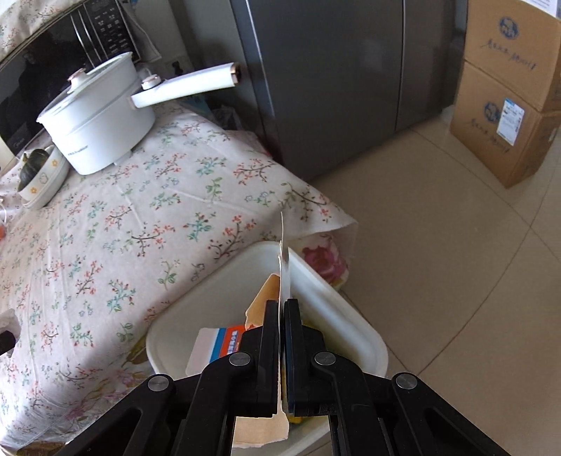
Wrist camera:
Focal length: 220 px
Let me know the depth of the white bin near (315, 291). Looks like 29.2 centimetres.
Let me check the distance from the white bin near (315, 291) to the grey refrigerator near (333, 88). 44.3 centimetres
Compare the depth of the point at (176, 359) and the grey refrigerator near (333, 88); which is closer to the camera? Pretty sure it's the point at (176, 359).
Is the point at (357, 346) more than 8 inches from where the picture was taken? Yes
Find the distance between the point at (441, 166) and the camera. The camera is 68.4 centimetres from the point at (441, 166).
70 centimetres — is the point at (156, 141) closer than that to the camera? Yes
